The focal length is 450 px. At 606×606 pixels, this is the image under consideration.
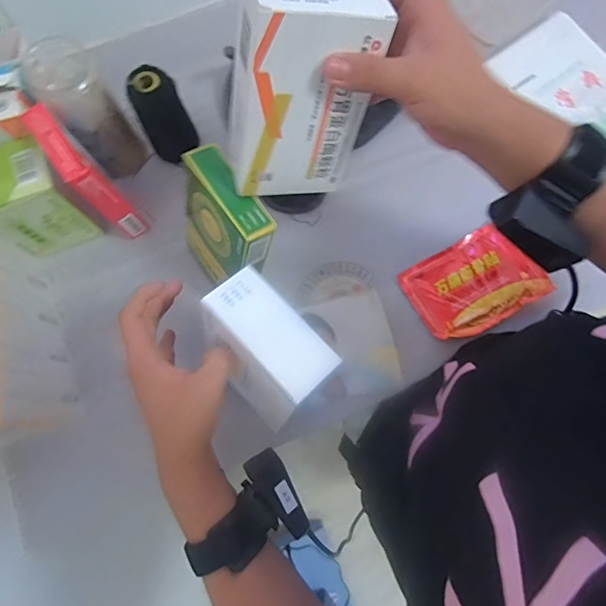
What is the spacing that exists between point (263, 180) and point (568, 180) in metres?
0.218

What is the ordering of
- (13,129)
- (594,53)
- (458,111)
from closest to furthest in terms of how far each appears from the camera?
1. (458,111)
2. (13,129)
3. (594,53)

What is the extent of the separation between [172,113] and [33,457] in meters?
0.397

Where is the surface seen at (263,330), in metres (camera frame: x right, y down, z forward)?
(-0.029, 0.021, 0.336)

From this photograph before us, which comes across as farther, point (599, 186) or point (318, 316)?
point (318, 316)

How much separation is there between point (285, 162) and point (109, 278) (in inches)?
11.20

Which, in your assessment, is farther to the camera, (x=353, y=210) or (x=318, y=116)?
(x=353, y=210)

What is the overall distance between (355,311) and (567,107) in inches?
14.28

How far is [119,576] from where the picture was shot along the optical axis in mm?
609

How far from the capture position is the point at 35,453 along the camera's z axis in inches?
18.94

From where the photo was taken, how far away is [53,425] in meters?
0.439

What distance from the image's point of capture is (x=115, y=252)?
1.711 feet

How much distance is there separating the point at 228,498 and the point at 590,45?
0.649 metres

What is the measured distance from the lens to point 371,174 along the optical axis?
52.0cm

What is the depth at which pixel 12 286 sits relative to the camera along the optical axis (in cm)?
43.6

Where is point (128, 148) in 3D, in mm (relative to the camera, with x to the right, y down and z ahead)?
(-195, -173, 508)

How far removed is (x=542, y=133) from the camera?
0.304 metres

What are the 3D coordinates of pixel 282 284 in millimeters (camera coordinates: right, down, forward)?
(-23, -20, 494)

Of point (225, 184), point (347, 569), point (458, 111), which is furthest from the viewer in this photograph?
point (347, 569)

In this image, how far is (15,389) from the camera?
36.6cm

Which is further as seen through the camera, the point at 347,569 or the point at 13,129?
the point at 347,569

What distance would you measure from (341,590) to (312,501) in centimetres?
21.8

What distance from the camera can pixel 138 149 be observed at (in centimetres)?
52.0
